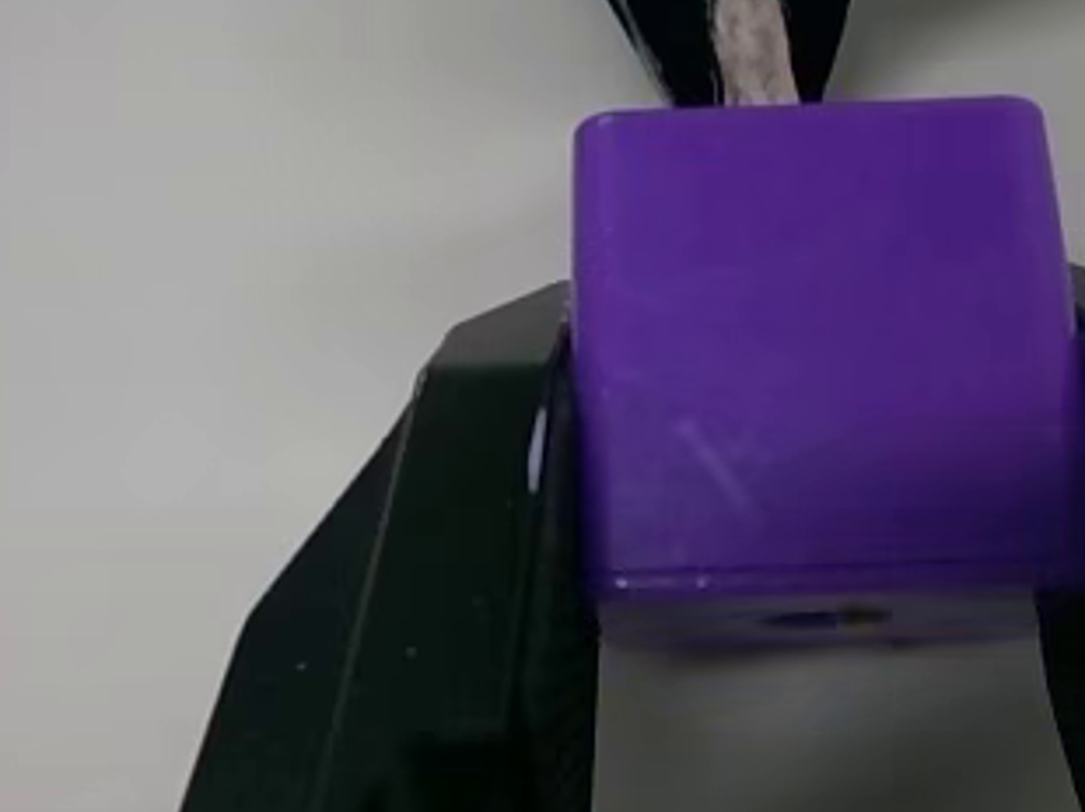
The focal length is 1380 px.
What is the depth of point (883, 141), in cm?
7.9
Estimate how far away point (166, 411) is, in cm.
10.3
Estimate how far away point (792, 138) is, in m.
0.08
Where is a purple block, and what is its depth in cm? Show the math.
Position in the image: (827, 358)
Edges: (575, 380), (1075, 363)
Span in pixels = sqrt((1075 - 575)^2 + (380 - 363)^2) = 500 px
Actual span: about 2.7 cm
Distance = focal length * actual span / span in pixels = 1380 * 2.7 / 500 = 7.5 cm
